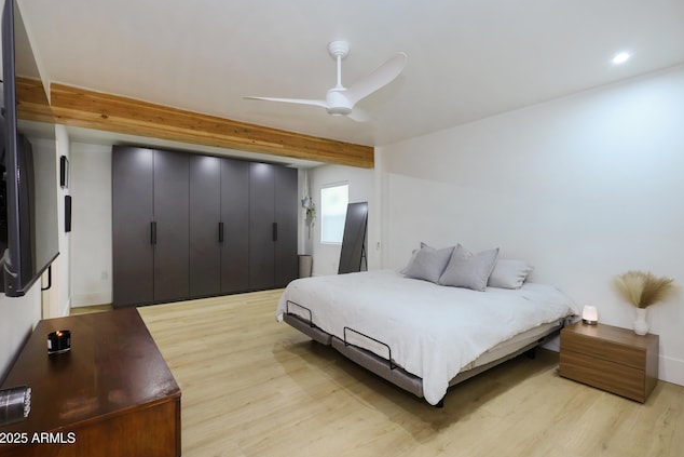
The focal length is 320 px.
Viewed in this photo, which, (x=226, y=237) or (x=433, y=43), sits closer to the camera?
(x=433, y=43)

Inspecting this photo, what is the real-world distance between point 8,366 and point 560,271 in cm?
406

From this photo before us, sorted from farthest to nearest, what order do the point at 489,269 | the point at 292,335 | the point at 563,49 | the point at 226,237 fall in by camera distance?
the point at 226,237, the point at 292,335, the point at 489,269, the point at 563,49

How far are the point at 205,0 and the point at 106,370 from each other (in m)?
1.90

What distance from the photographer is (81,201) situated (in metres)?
4.88

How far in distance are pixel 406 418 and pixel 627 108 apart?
3.19 m

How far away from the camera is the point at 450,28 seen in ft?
6.62

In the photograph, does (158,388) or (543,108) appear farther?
(543,108)

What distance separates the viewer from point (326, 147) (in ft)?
15.1

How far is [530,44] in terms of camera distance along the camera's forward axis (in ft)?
7.25

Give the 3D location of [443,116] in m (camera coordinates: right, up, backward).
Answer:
(1.18, 1.30, -3.71)

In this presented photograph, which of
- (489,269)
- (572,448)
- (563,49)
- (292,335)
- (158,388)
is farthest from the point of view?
(292,335)

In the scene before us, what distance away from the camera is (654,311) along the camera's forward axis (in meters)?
2.68

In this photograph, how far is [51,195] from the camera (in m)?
1.54

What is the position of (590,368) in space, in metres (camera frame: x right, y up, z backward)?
(1.97, -1.11, -2.54)

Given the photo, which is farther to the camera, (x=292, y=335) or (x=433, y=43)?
(x=292, y=335)

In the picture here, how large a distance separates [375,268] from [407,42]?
3567mm

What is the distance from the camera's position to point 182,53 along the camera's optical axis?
2317 mm

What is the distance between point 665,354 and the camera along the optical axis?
2.64m

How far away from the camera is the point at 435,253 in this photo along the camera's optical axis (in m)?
3.63

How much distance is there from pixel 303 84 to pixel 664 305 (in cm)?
352

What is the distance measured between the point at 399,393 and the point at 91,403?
1.99 metres

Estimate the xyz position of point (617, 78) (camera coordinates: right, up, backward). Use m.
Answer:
(2.39, 1.30, -2.77)
